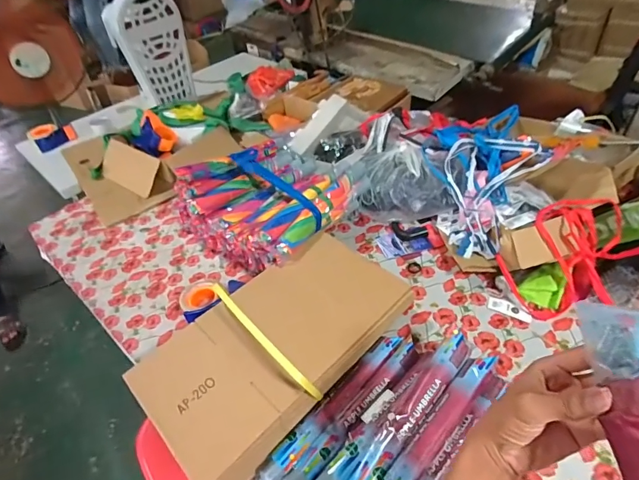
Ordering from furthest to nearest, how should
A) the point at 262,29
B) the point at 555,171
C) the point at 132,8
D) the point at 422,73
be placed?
the point at 262,29
the point at 422,73
the point at 132,8
the point at 555,171

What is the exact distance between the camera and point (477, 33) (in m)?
1.98

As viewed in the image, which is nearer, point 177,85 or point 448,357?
point 448,357

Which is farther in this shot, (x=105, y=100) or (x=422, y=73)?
(x=105, y=100)

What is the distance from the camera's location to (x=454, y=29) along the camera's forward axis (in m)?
2.11

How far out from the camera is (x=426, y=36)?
7.396 ft

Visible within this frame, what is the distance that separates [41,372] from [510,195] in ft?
6.50

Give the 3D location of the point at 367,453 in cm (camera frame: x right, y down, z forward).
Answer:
(7.5, 32.9, 61.3)

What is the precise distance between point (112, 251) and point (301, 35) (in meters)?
1.30

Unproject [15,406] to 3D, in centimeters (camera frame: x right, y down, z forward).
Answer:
(-118.4, 64.7, 154.8)

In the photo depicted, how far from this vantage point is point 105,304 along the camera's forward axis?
38.36 inches

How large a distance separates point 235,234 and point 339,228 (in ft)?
0.95

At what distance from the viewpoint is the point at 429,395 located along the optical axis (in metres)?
0.65

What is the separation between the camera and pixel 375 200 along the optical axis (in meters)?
1.11

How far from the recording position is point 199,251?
109.2 cm

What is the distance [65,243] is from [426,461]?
1.09 m

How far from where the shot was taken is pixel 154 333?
2.993 feet

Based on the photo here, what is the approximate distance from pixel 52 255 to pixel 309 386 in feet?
2.91

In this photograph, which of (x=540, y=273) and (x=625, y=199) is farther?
(x=625, y=199)

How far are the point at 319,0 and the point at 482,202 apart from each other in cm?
123.4

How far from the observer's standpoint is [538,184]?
1061mm

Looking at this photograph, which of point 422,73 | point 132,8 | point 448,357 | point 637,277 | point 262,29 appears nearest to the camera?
point 448,357

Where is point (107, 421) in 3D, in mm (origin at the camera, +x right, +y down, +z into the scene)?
(-806, 689, 1512)
